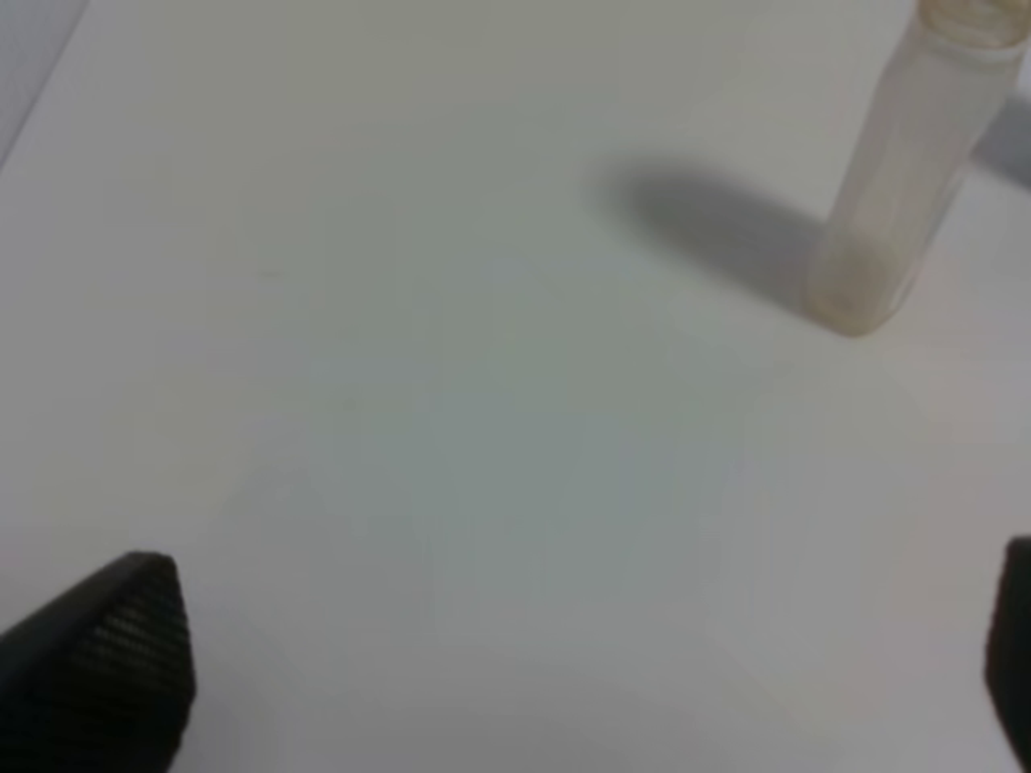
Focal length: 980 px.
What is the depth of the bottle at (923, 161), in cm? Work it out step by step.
Real size ≈ 3.9 cm
Edges: (861, 131), (960, 179)
Size in the image = √((960 − 861)² + (179 − 131)²) = 110 px
Depth = focal length × real size / size in the image = 980 × 3.9 / 110 = 34.7 cm
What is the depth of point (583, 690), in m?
0.30
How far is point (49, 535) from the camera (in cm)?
33.2
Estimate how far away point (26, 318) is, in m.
0.40
